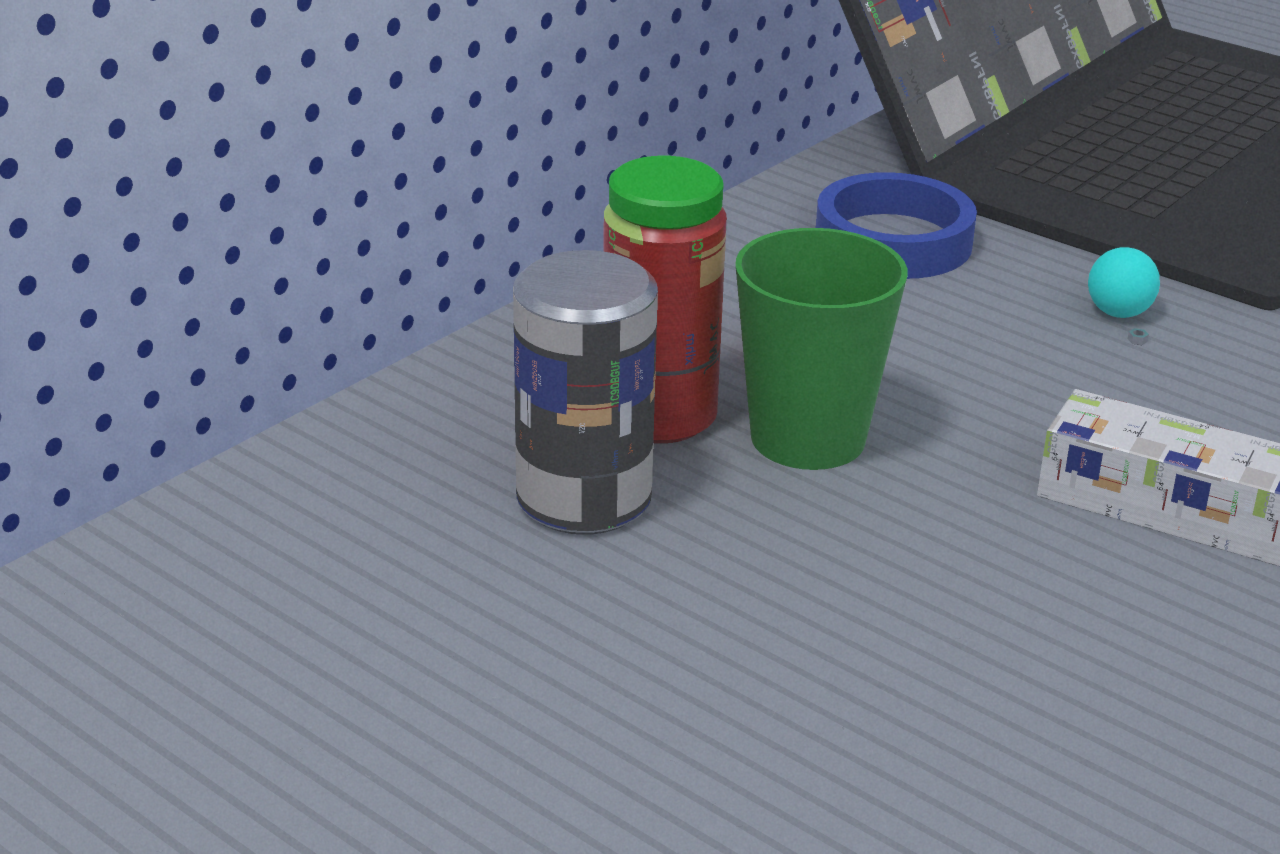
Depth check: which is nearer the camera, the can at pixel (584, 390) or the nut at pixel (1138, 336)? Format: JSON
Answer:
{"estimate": "can"}
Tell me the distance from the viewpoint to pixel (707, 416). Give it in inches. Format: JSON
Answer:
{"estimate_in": 40.3}
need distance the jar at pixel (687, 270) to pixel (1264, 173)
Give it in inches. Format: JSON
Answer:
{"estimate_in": 19.8}
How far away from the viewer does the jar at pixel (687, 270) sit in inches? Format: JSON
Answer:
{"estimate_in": 38.1}
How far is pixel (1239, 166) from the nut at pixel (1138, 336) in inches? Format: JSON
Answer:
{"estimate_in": 9.4}
